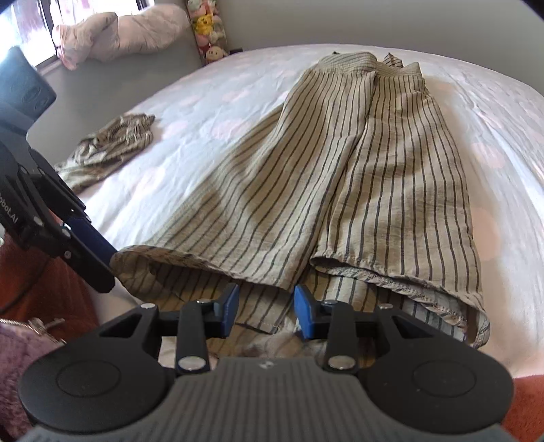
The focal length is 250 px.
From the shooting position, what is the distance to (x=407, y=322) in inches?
2.85

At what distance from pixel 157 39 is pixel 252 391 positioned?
6.812 feet

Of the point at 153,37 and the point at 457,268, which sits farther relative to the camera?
the point at 153,37

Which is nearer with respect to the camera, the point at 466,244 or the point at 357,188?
the point at 466,244

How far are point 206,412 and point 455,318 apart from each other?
17.1cm

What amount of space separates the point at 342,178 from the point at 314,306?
7.66 inches

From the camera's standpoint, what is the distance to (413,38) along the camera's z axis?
123.8 cm

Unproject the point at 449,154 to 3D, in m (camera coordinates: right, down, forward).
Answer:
(0.230, -0.092, 0.250)

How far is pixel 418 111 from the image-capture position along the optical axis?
1.123 ft

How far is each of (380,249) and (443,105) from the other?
375mm

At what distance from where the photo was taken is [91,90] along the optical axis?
47.83 inches

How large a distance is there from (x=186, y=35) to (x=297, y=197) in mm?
2324

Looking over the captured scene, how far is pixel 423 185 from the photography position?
0.22 m

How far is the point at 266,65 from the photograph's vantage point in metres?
0.73

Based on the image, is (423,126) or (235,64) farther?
(235,64)

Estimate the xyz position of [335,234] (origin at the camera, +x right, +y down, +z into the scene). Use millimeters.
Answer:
(58, 6, 209)

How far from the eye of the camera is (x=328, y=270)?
189mm

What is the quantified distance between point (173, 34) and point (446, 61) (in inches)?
72.45

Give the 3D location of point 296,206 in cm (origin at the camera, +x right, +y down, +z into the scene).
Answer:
(2.8, -2.0, 24.5)

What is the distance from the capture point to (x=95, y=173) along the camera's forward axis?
44.8 cm

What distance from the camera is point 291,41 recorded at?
5.709 feet

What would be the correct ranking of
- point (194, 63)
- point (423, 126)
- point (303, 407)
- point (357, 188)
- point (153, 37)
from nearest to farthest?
point (303, 407) < point (357, 188) < point (423, 126) < point (153, 37) < point (194, 63)

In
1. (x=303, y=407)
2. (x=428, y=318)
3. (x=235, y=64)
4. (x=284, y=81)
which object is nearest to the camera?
(x=303, y=407)
